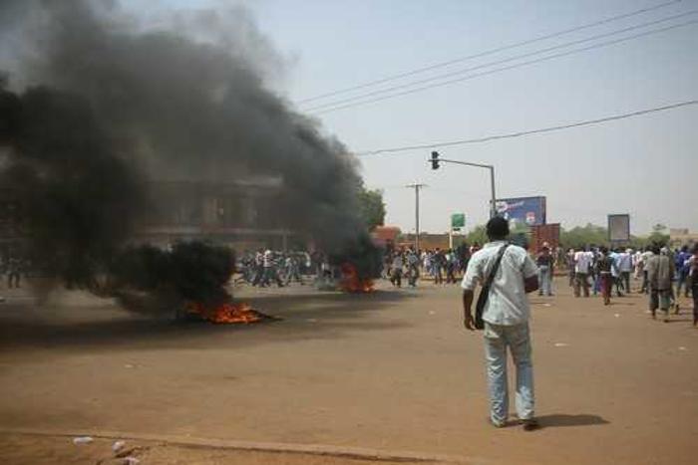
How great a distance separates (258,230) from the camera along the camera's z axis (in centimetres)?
2519

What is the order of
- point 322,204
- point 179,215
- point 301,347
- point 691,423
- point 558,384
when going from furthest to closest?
point 322,204, point 179,215, point 301,347, point 558,384, point 691,423

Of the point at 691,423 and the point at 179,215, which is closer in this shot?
the point at 691,423

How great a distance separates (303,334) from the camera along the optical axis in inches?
466

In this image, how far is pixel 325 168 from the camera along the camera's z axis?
75.7ft

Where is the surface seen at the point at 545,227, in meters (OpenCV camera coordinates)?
(11.50, -0.29, 41.25)

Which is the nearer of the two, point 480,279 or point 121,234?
point 480,279

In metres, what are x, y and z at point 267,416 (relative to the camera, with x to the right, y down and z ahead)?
(-0.67, 1.51, 5.79)

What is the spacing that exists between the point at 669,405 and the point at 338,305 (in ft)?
40.8

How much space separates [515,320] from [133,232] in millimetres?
10822

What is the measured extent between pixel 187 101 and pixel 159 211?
9.95ft

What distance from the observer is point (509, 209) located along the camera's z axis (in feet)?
150

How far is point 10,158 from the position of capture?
1359cm

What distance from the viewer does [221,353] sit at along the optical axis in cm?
961

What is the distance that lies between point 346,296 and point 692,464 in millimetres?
17082

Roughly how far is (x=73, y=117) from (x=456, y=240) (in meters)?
61.4

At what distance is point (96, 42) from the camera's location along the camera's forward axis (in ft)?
50.6

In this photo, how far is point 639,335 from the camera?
11.0 m

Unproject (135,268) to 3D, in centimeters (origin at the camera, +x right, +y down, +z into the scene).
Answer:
(-405, 68, 1337)

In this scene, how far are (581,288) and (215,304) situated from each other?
43.4 ft

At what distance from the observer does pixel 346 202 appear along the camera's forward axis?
23.5 meters

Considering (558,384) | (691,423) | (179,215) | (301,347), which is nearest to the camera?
(691,423)
